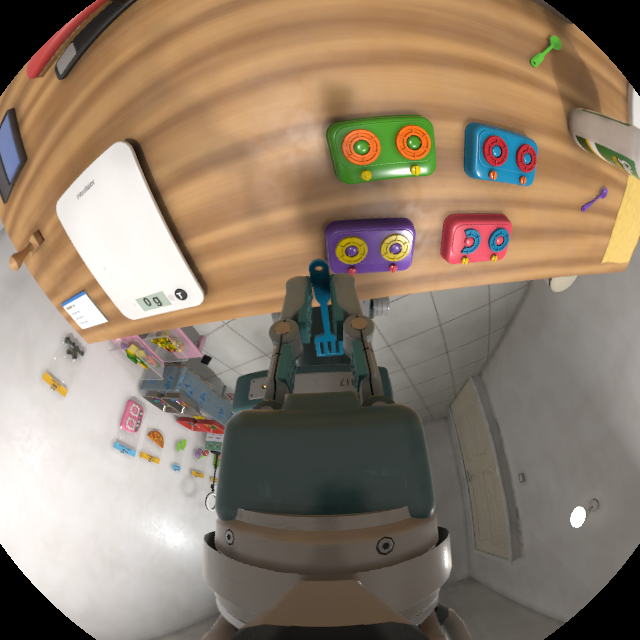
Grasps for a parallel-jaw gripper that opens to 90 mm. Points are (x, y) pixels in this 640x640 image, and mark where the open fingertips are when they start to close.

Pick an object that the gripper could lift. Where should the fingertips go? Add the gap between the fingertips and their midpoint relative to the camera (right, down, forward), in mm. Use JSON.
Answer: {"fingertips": [[470, 265], [481, 206]], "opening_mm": 78, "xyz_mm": [178, -94, 216]}

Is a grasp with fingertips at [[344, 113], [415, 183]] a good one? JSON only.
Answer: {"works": true}

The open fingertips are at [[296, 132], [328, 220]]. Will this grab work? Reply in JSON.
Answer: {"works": false, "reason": "misses"}

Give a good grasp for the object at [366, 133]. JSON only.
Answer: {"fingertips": [[376, 105], [388, 188]]}

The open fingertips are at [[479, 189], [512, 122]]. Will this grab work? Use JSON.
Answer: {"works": true}

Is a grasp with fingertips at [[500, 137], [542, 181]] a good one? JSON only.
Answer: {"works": false, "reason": "finger_hits_object"}

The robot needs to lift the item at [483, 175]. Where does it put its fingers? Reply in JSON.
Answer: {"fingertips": [[497, 189], [503, 120]]}

